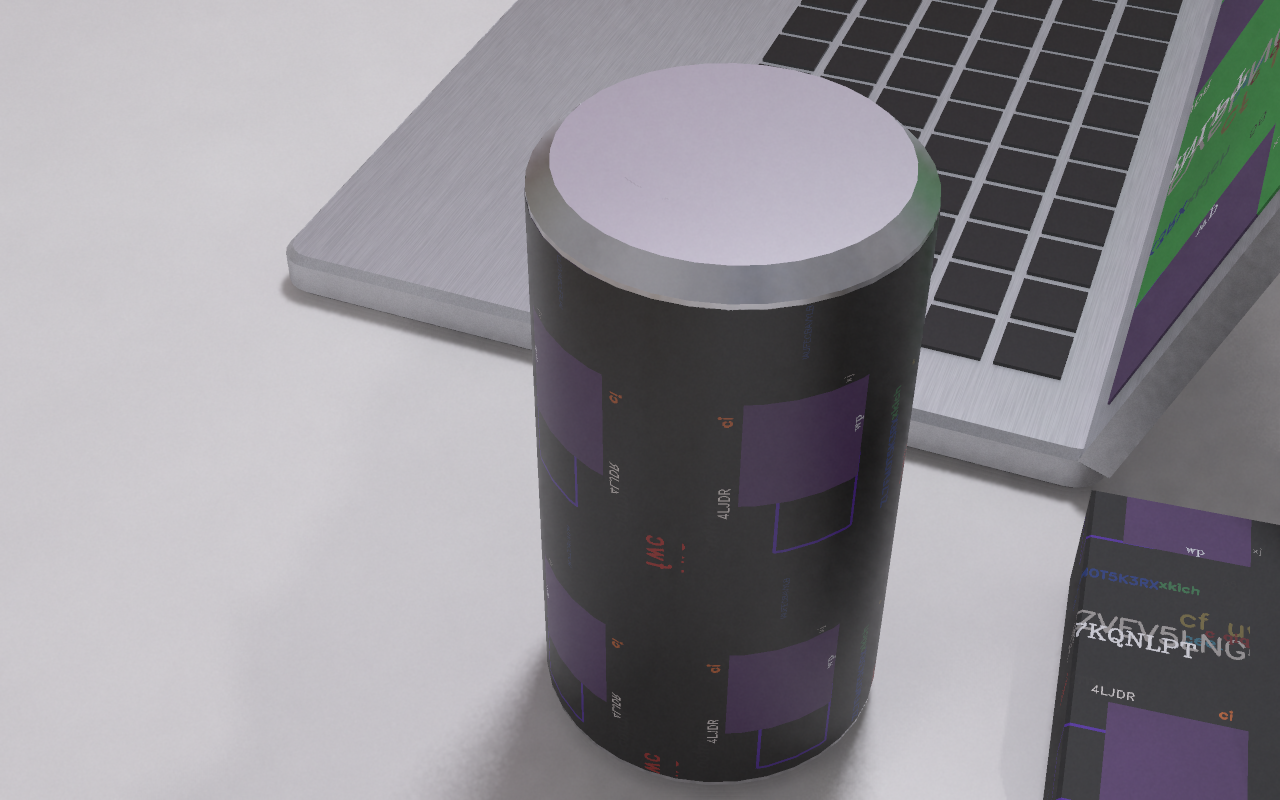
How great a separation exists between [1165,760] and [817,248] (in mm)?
116

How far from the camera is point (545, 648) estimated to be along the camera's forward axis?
1.156ft

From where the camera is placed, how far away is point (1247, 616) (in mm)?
322

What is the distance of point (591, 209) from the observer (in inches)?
10.17

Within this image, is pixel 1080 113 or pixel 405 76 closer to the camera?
pixel 1080 113

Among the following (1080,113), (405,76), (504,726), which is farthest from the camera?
(405,76)

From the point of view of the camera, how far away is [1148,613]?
0.32m

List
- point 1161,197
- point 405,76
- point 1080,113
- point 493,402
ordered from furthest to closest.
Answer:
1. point 405,76
2. point 1080,113
3. point 1161,197
4. point 493,402

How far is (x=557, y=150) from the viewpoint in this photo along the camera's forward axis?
10.65 inches

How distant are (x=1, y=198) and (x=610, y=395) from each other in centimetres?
27.6

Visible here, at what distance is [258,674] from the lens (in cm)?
34.7

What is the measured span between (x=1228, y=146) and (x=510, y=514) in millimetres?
187

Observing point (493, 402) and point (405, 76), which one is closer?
point (493, 402)

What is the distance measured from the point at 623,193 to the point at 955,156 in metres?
0.23

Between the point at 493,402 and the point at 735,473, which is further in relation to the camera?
the point at 493,402

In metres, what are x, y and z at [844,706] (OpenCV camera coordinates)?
(0.039, 0.058, 0.323)

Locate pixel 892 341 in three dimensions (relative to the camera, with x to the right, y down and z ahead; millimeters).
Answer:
(39, -9, 266)

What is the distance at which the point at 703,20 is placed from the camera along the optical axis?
52.9 cm

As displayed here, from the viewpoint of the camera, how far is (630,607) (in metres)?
0.30

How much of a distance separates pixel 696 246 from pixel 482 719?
12.9cm

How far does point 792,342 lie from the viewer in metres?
0.25

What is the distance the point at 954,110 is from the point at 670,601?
0.24 metres

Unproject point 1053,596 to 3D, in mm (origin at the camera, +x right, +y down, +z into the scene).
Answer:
(88, 42, 364)
